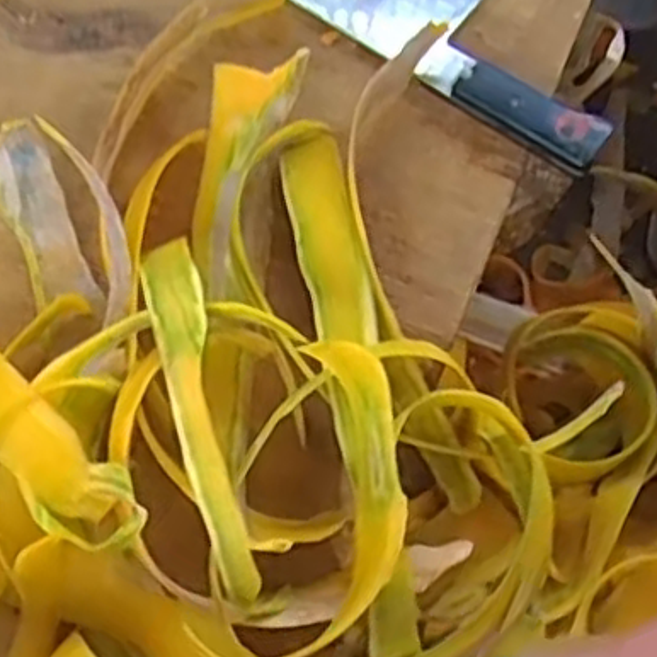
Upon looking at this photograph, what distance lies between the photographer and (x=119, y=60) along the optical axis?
516 millimetres

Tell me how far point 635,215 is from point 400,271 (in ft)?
1.334

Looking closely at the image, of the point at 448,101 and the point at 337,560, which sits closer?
the point at 337,560

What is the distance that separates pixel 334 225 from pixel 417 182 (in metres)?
0.058

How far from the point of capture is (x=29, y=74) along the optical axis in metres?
0.513

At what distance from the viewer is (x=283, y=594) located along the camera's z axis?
438 mm

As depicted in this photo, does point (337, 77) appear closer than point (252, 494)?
No

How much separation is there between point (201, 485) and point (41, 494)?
7.1cm

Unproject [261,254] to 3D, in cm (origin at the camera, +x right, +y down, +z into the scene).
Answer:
(-3.2, -3.6, 48.1)

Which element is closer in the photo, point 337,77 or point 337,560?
point 337,560

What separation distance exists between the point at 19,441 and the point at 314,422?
12.8 cm

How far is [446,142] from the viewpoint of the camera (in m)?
0.499

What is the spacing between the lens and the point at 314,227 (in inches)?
18.25

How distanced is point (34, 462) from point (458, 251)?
8.55 inches

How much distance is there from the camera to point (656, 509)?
1.684 feet

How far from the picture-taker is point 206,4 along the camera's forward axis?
49.5 centimetres

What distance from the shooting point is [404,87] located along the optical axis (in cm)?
49.2

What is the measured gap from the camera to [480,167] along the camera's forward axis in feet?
1.616

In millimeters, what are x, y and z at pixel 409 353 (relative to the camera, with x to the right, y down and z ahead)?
(36, 11, 445)

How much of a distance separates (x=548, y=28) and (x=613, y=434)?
0.705 ft

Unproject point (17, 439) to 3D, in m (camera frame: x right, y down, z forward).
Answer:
(-0.129, 0.046, 0.419)
